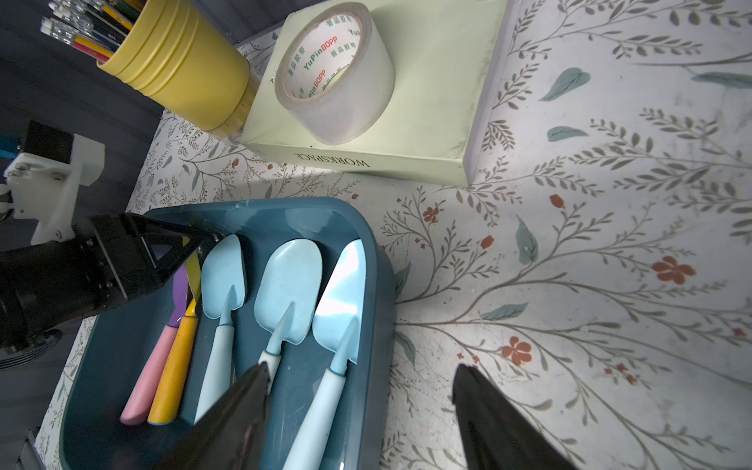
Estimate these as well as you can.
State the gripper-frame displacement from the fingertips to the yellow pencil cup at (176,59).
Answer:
left: 20 cm, up: 11 cm and forward: 25 cm
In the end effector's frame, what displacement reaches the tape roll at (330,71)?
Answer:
left: 4 cm, up: 10 cm and forward: 24 cm
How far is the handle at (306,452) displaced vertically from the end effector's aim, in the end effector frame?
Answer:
down: 13 cm
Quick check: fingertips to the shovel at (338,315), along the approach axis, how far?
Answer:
10 cm
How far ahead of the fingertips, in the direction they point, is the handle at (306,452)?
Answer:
4 cm
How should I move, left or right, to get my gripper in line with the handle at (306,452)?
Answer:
left
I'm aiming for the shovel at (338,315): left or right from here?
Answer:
left
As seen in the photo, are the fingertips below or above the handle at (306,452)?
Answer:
above
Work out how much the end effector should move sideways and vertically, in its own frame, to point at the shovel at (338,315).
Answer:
left: 2 cm and down: 7 cm
